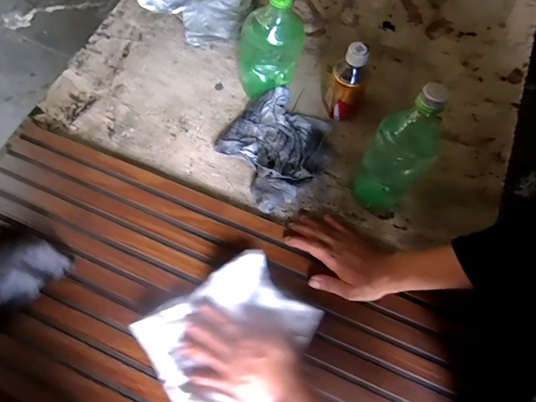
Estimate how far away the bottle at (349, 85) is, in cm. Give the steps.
Edge pixels: (359, 40), (336, 119)
Real size ≈ 12.9 cm
Apparent size = √((359 - 336)² + (119 - 40)²) = 82 px
Focal length ≈ 350 px
Depth = focal length × real size / apparent size = 350 × 12.9 / 82 = 55.1 cm
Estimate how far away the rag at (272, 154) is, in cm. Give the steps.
Edge pixels: (253, 198), (329, 122)
Real size ≈ 17.4 cm
Apparent size = √((329 - 253)² + (198 - 122)²) = 107 px
Depth = focal length × real size / apparent size = 350 × 17.4 / 107 = 56.9 cm
